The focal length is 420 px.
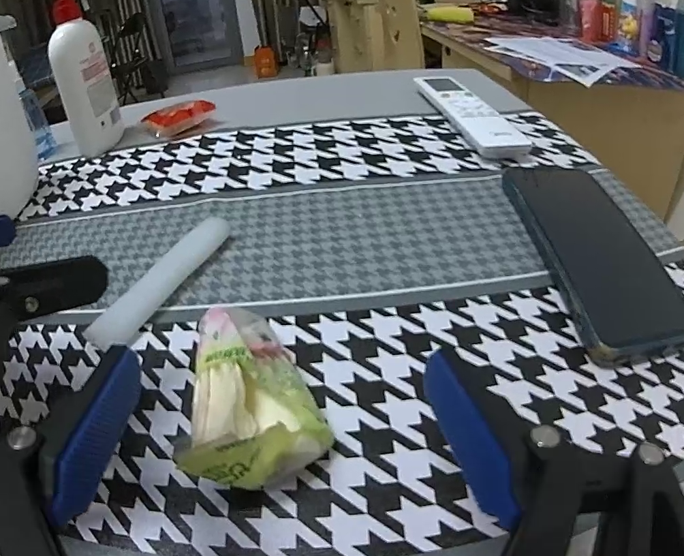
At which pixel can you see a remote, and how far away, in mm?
(474, 115), 320 mm

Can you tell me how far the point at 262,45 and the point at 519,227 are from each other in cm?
360.9

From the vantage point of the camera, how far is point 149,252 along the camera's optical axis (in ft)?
0.770

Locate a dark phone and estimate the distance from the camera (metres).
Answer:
(601, 258), 0.195 metres

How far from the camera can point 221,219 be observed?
23.5 centimetres

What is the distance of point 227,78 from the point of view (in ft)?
10.023

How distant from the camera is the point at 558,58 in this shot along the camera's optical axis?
0.563 metres

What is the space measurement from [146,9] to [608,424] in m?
4.024

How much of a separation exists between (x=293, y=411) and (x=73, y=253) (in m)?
0.203

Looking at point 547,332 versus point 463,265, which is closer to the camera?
point 547,332

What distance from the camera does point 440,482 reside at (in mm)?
133

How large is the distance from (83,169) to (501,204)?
36.3 cm

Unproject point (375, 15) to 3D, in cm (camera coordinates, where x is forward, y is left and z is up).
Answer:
(145.5, -16.8, 105.1)

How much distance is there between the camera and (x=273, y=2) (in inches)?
114.86

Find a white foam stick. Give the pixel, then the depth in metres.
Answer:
(161,281), 0.200 metres

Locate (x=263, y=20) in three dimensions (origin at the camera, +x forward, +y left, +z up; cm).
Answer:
(300.1, 60.1, 216.9)

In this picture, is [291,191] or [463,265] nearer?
[463,265]

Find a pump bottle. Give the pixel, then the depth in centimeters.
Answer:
(82, 82), 30.2 centimeters

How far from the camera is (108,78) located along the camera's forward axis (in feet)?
1.119

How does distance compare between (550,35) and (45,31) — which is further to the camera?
(45,31)

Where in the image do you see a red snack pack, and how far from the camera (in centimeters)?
[178,115], 35.2 centimeters

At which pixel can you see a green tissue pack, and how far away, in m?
(251,405), 0.125 m

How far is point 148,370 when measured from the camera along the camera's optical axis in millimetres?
170
